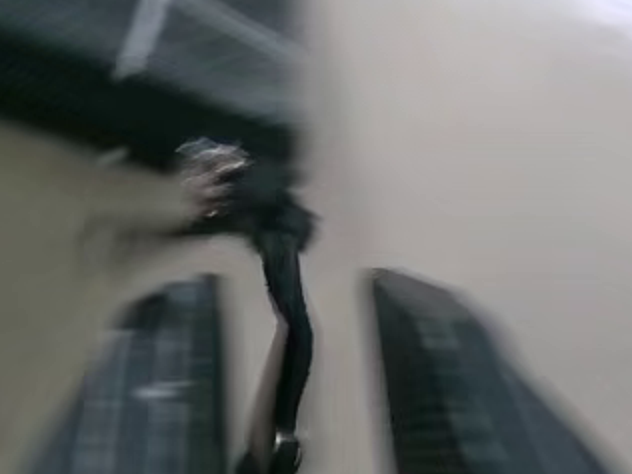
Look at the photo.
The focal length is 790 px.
how far away is the spot at pixel (181, 379) from the spot at pixel (131, 397)
Measure in mm. Leave out the unit. 5
What's nearer the camera in this picture, the spot at pixel (289, 409) or the spot at pixel (131, 397)? spot at pixel (131, 397)
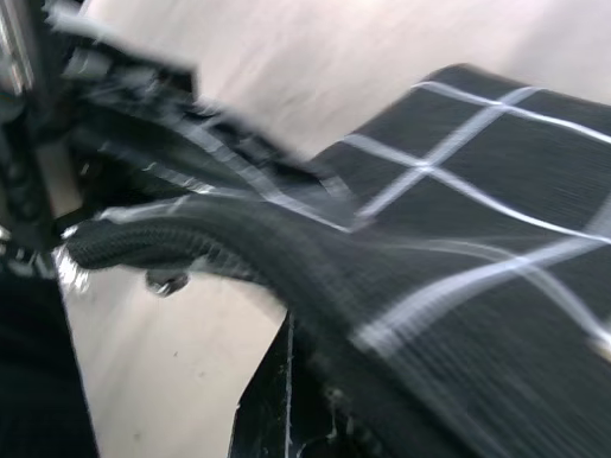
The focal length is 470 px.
how far away is the spot at pixel (72, 153) from the spot at pixel (158, 336)
Measure in mm. Leave out the unit. 156
What's nearer the camera in this picture, the spot at pixel (336, 14) or the spot at pixel (450, 170)? spot at pixel (450, 170)
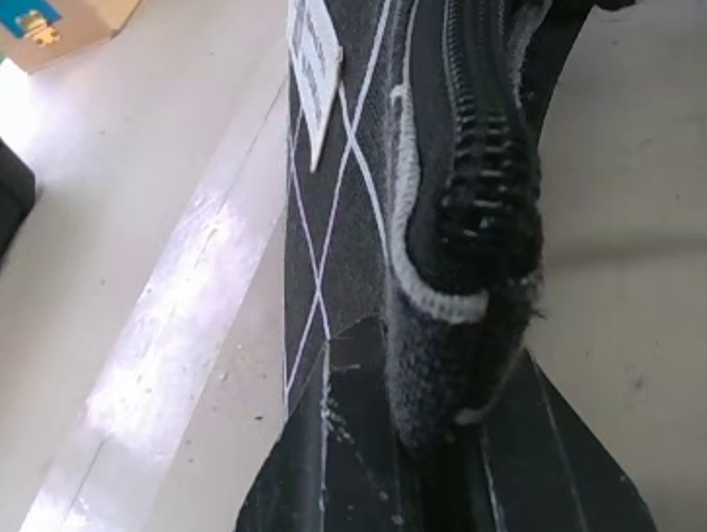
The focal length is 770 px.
how far away is the spot at pixel (439, 375) from the spot at pixel (55, 361)
Measure in mm. Leave out the unit. 235
What's nearer the camera in this picture, the spot at pixel (34, 213) or the spot at pixel (184, 267)? spot at pixel (184, 267)
